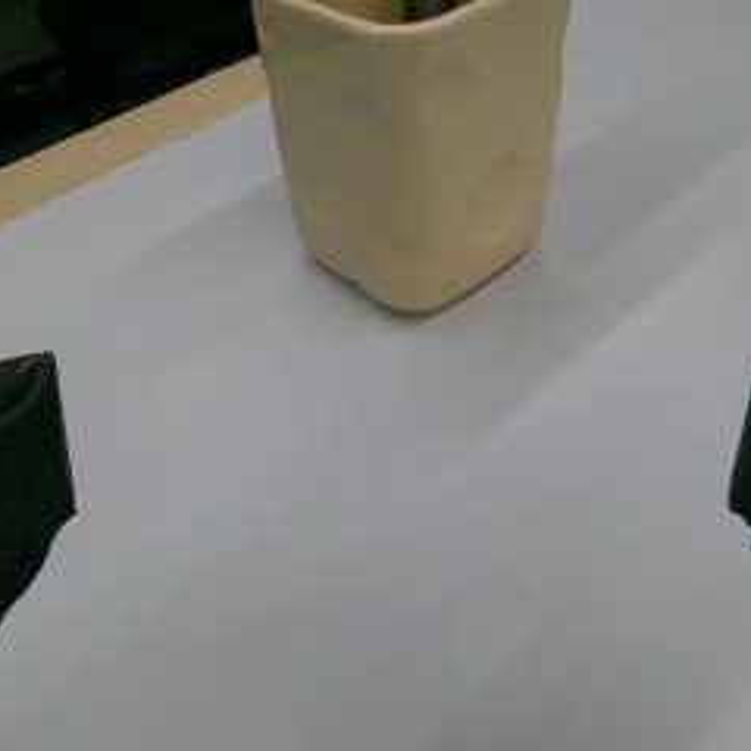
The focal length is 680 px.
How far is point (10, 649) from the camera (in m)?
0.19
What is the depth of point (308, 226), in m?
0.27
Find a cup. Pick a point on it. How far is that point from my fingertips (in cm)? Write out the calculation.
Where the fingertips would meet: at (414, 388), depth ≈ 11.2 cm
Cup: at (417, 142), depth ≈ 20.0 cm
Forward = object depth − fingertip depth = 20.0 − 11.2 = 8.8 cm
Right of the fingertips ≈ 0.9 cm
Down from the fingertips ≈ -7.1 cm
Total distance = √(forward² + right² + down²) = √(8.8² + 0.9² + (-7.1)²) = 11.3 cm
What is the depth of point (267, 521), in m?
0.21
